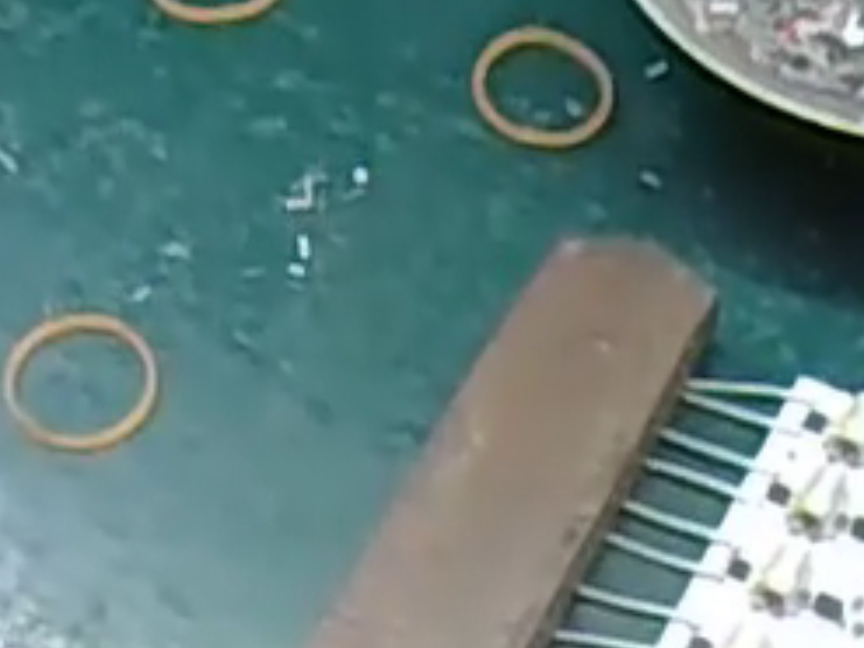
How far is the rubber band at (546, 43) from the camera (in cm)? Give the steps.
Edge pixels: (469, 87), (615, 87)
True size: about 3.0 cm
Size in the image = 615 - 469 = 146 px
Focal length: about 1950 px
Depth = focal length * true size / size in the image = 1950 * 3.0 / 146 = 40.1 cm
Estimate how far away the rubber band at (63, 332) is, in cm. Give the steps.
Edge pixels: (0, 382), (160, 382)
True size: about 3.0 cm
Size in the image = 160 - 0 = 160 px
Depth = focal length * true size / size in the image = 1950 * 3.0 / 160 = 36.6 cm
